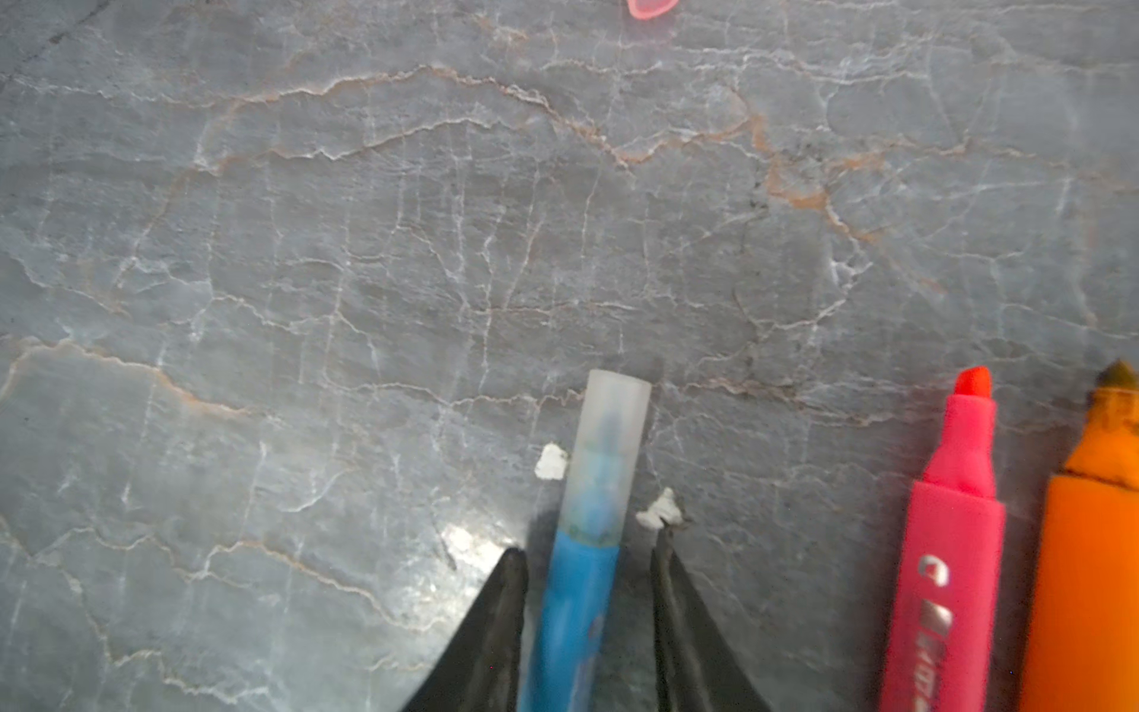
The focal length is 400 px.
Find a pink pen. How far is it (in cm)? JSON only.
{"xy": [935, 673], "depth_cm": 7.9}
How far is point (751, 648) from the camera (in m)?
0.09
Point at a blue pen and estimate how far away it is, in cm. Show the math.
Position in the image: (598, 483)
Opposite edges: (555, 539), (617, 552)
Size in the image = sqrt((617 - 555)^2 + (552 - 539)^2) = 63 px
Physical size: about 1.4 cm
Distance = focal length * physical size / size in the image = 400 * 1.4 / 63 = 8.9 cm
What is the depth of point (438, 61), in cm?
12.4
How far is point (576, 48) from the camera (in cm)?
11.9
